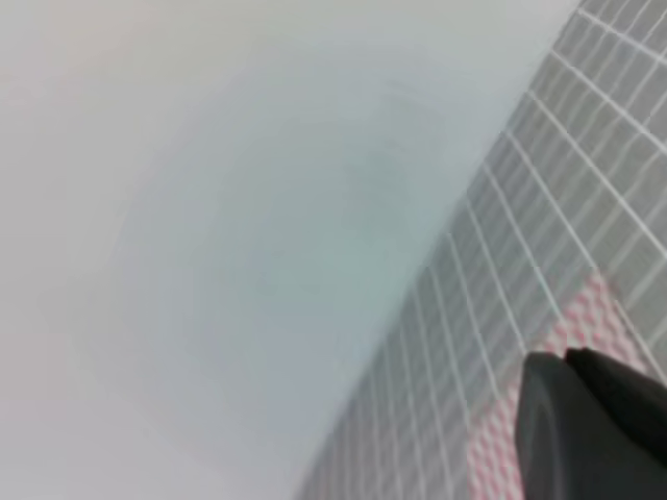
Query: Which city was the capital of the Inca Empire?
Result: Cusco was the capital of the Inca Empire.
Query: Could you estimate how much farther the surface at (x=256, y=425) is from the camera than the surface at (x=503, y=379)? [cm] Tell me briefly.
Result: 42.3 cm behind.
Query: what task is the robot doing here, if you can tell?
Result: Can't tell, no clear task visible
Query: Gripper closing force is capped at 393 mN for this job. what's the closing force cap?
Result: 393 mN
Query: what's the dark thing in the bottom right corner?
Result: Part of the gripper
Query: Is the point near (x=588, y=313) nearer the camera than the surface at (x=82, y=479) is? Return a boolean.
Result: true
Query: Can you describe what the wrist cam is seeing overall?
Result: The view is tilted and blurry, with a smooth pale bluish-white area filling the left and upper part. A grey surface with light grid lines runs diagonally along the right, with a pink patterned patch on it. Dark gripper parts show in the bottom right corner.
